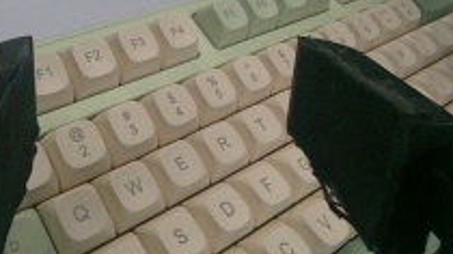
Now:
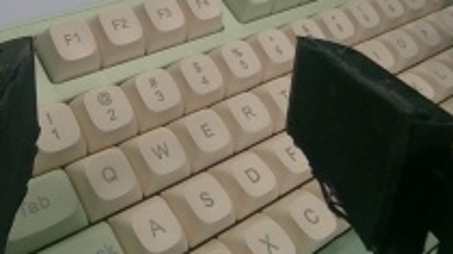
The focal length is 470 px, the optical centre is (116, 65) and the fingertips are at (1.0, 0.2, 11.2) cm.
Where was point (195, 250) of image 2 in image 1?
out of view
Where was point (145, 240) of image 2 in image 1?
out of view
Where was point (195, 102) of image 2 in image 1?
[169, 134]
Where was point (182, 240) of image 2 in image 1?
out of view
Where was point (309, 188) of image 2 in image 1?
[285, 219]
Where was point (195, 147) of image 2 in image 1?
[169, 181]
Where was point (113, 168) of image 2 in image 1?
[85, 207]
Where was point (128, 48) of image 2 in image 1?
[101, 80]
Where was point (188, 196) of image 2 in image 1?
[161, 233]
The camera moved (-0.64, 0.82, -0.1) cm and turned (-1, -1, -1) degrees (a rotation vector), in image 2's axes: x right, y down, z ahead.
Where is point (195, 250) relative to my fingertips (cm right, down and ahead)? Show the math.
Same point in image 1: out of view, so can't triangulate
Estimated depth ≈ 13.2 cm
Right of the camera = (x - centre x) · depth / focal length = (195 - 116) · 13.2 / 470 = 2.2 cm
Down from the camera = (y - centre y) · depth / focal length = (250 - 65) · 13.2 / 470 = 5.2 cm
Offset = (right, down, depth) - fingertips = (2.2, 5.2, 13.2) - (1.0, 0.2, 11.2) = (1.2, 5.0, 2.0) cm
Between the fingers? no
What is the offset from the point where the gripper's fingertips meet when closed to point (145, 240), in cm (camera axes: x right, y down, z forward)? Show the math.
Same point in image 1: out of view, so can't triangulate
Estimated depth ≈ 12.6 cm
Right of the camera = (x - centre x) · depth / focal length = (145 - 116) · 12.6 / 470 = 0.8 cm
Down from the camera = (y - centre y) · depth / focal length = (240 - 65) · 12.6 / 470 = 4.7 cm
Offset = (right, down, depth) - fingertips = (0.8, 4.7, 12.6) - (1.0, 0.2, 11.2) = (-0.2, 4.5, 1.4) cm
Between the fingers? no
